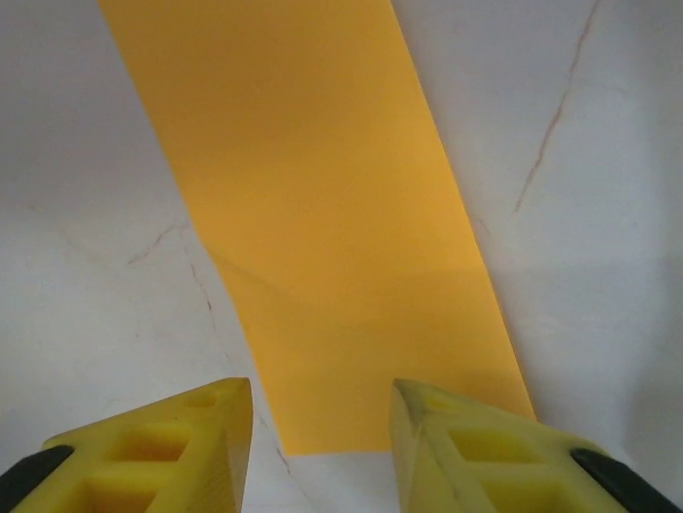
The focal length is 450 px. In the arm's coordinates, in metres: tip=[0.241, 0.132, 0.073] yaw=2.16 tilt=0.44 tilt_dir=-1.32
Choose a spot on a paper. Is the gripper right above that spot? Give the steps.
Paper: at (307, 193)
Going straight down, the gripper lands at: (397, 287)
Error right in the image ≈ -0.032 m
Error up in the image ≈ 0.028 m
Image right, in the arm's axes = (cos(yaw), sin(yaw)) = (cos(2.16), sin(2.16)) = (-0.556, 0.831)
Image up, in the arm's axes = (-sin(yaw), cos(yaw)) = (-0.831, -0.556)
Move = error right × image right + error up × image up = -0.032 × (-0.556, 0.831) + 0.028 × (-0.831, -0.556) = (-0.005, -0.042) m
Goal = tip + move = (0.241, 0.132) + (-0.005, -0.042) = (0.236, 0.090) m
Distance to move = √((-0.005)² + (-0.042)²) = 0.042 m
Lined up (within 0.02 m)? 0.042 ≥ 0.02, so no
